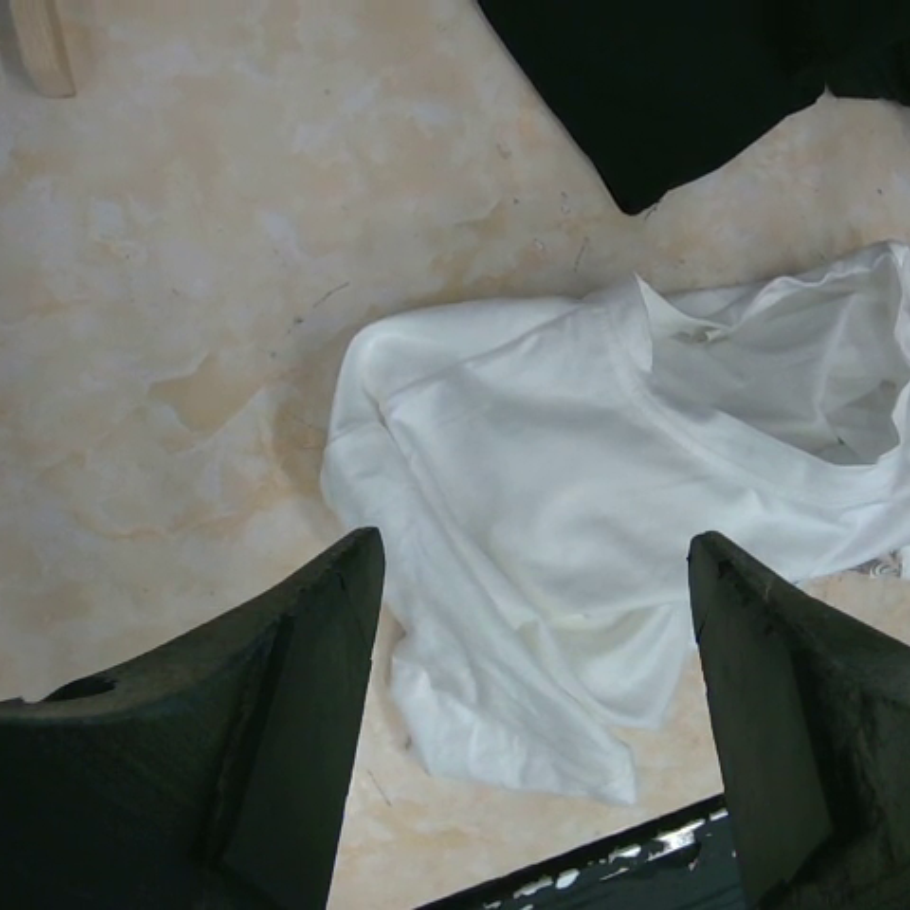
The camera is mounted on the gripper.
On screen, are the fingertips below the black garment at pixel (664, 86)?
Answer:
yes
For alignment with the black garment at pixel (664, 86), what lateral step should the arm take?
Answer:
0.06m right
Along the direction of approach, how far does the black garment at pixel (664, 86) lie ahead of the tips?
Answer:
0.30m
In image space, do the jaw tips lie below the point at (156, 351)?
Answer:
yes
